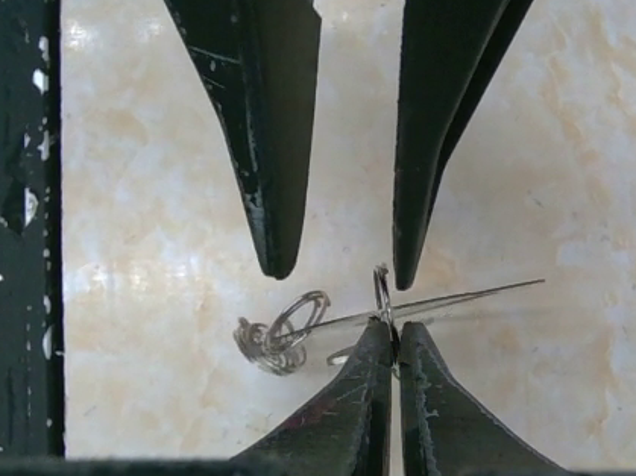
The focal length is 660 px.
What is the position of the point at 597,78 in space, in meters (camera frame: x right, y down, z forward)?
(0.145, -0.084, 0.325)

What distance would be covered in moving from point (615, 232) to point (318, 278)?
0.151 m

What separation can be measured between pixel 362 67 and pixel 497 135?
0.251 feet

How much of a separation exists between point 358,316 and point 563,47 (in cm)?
17.5

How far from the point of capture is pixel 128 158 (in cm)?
33.4

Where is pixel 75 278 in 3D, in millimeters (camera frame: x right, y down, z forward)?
(-112, 19, 328)

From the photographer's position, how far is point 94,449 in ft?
1.043

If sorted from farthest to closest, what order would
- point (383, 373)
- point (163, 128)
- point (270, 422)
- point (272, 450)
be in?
point (163, 128)
point (270, 422)
point (383, 373)
point (272, 450)

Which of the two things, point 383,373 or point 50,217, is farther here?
point 50,217

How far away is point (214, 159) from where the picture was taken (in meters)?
0.331

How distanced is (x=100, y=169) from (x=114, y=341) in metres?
0.083

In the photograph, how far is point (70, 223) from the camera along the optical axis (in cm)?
33.1

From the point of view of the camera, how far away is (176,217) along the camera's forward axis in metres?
0.329

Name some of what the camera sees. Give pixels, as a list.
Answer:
- keyring [383, 310]

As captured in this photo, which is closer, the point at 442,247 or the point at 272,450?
the point at 272,450

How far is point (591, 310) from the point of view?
31.2cm

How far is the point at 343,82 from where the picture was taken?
332mm

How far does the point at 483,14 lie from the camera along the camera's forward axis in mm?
98
